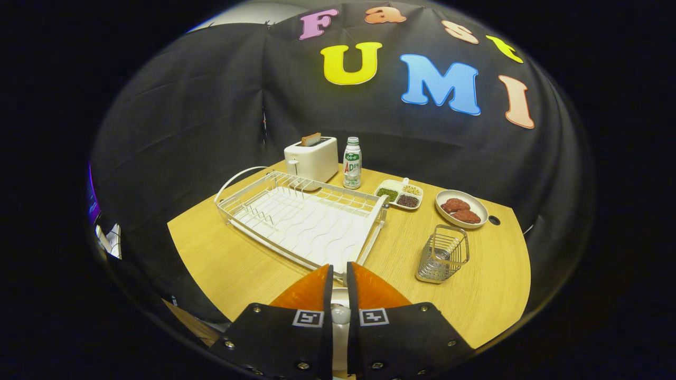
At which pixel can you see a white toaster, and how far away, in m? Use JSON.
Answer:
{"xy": [311, 158], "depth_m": 0.510}

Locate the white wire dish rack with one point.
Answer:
[301,221]

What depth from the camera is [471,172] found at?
0.61 m

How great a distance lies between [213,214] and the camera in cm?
46.7

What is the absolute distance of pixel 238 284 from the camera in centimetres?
26.3

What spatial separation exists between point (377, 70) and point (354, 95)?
0.18 metres

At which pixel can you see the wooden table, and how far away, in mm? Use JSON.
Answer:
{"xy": [237, 264], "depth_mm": 310}

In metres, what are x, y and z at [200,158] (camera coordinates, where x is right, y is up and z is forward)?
(-0.740, 0.233, 0.651)

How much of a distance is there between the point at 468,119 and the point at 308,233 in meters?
0.77

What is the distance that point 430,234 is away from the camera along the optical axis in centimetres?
40.7

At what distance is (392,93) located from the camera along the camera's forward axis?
58.2 cm

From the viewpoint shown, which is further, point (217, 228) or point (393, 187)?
point (393, 187)

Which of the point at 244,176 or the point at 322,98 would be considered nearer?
the point at 322,98

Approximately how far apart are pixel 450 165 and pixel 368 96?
50.2 cm

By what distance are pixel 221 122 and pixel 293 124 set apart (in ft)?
1.37

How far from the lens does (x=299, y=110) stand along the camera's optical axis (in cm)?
79.0

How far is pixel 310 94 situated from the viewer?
0.72 m

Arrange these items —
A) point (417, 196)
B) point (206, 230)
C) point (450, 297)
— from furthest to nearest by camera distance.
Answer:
point (417, 196)
point (206, 230)
point (450, 297)

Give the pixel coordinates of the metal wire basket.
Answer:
(443, 253)

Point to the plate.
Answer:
[340,345]

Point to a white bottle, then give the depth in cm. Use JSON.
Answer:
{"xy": [352, 163], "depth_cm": 54.9}

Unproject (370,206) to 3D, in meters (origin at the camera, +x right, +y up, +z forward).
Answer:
(0.077, -0.029, 0.485)

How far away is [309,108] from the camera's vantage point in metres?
0.77
